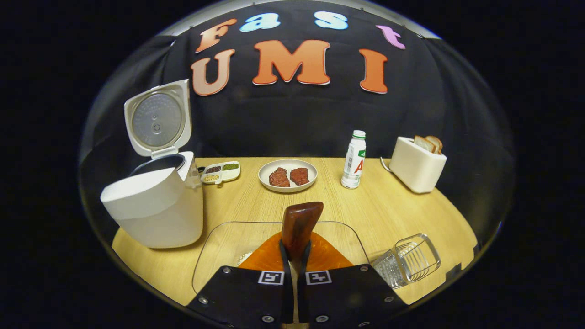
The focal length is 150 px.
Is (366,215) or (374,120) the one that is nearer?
(366,215)

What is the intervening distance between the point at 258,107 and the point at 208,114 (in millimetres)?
311

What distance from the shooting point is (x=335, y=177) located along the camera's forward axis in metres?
0.510

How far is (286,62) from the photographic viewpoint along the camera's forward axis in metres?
0.514

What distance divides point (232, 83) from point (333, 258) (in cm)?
81.6

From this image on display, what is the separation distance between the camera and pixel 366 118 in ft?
2.066

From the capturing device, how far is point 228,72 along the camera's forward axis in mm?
542

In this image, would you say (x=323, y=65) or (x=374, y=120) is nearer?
(x=323, y=65)

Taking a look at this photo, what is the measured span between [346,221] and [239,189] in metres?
0.334

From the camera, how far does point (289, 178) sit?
50.4 cm

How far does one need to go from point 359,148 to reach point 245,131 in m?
0.568

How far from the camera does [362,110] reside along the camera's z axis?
0.611 meters

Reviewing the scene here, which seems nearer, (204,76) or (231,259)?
(231,259)

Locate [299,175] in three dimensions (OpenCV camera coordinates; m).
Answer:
(0.017, 0.034, 0.500)

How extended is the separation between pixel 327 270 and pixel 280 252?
1.62 inches

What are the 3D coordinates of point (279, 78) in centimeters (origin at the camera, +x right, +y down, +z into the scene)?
(-6.9, -46.5, 56.2)

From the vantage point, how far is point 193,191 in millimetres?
265

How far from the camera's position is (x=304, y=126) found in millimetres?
678

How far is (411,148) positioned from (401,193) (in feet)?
0.584

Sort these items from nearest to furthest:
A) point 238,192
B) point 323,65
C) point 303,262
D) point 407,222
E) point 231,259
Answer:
point 303,262 → point 231,259 → point 407,222 → point 238,192 → point 323,65

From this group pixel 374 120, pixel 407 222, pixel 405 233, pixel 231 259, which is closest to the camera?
pixel 231 259

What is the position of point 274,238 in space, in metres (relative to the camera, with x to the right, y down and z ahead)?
(-0.017, 0.070, 0.112)

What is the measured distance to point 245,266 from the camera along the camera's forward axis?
0.069 meters
